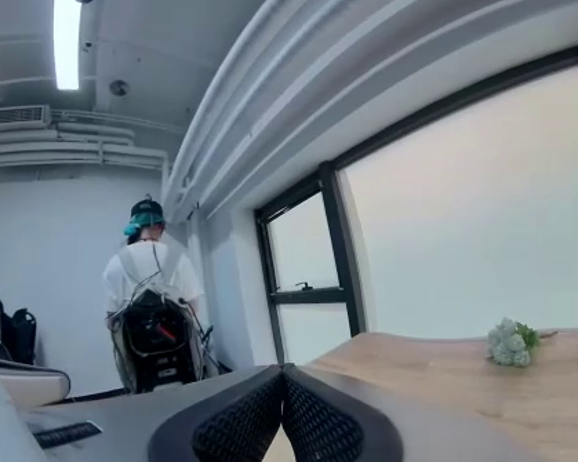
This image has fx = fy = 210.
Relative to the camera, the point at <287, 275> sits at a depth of 183 centimetres.
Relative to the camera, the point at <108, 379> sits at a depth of 149 centimetres.
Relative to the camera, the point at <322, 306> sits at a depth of 146 centimetres.
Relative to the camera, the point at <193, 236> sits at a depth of 226 centimetres.
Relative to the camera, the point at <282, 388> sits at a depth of 9 centimetres.
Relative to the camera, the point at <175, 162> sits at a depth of 144 centimetres.
